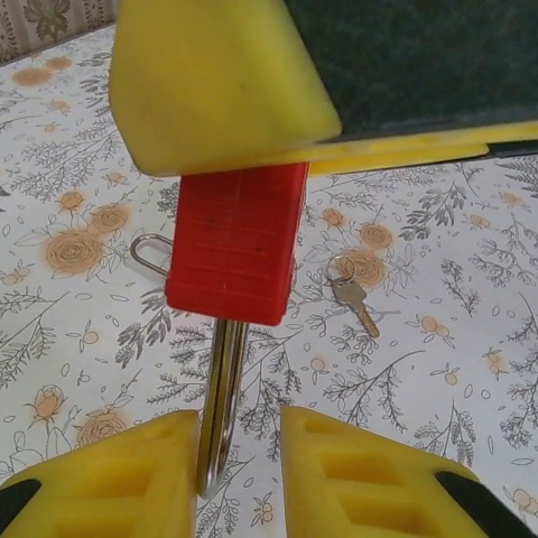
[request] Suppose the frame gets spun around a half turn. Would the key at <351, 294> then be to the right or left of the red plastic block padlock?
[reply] left
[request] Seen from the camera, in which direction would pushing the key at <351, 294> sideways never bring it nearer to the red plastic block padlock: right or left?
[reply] right
